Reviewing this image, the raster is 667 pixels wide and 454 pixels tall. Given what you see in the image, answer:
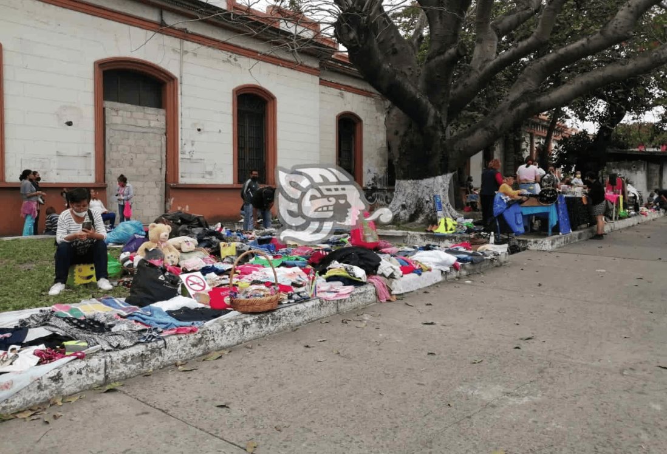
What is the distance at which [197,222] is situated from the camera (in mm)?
10391

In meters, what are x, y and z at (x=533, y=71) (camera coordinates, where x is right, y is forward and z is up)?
(4.82, 12.94, 3.76)

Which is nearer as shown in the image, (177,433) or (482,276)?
(177,433)

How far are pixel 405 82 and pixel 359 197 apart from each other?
6124mm

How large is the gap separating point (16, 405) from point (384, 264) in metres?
4.50

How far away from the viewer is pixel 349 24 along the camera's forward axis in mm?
9242

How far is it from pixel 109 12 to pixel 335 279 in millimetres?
10168

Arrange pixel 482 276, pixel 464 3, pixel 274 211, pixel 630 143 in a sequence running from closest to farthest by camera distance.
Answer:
pixel 482 276 < pixel 464 3 < pixel 274 211 < pixel 630 143

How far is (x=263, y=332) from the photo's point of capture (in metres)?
4.91

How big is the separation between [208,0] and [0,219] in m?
7.85

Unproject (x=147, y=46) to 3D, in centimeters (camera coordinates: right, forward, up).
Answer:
(-477, 1377, 464)

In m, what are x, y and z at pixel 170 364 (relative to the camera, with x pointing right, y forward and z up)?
(-1.25, 4.12, -1.06)

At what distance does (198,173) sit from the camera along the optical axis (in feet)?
49.6

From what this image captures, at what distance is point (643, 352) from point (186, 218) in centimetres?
813

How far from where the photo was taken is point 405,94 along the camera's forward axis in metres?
11.3

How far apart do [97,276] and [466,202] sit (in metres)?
21.9

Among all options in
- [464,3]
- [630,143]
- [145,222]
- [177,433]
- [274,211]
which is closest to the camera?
[177,433]

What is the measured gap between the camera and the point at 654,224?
58.6ft

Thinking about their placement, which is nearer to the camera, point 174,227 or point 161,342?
point 161,342

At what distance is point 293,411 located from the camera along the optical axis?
3297 mm

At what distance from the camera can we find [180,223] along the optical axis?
1023 centimetres

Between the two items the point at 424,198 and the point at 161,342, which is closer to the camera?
the point at 161,342

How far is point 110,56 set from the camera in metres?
12.9
